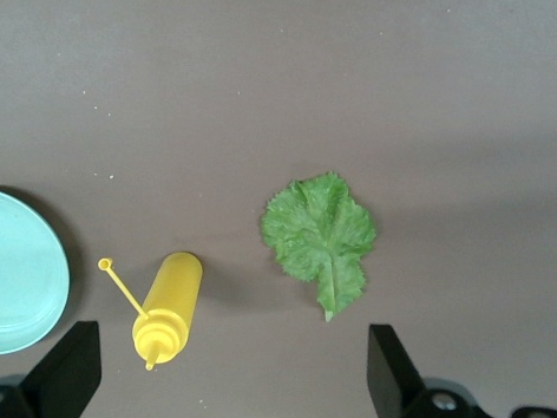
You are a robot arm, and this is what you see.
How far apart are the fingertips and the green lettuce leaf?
13.6 inches
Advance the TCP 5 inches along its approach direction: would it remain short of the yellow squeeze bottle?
Yes
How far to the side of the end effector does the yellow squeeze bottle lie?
Left 2.9 inches
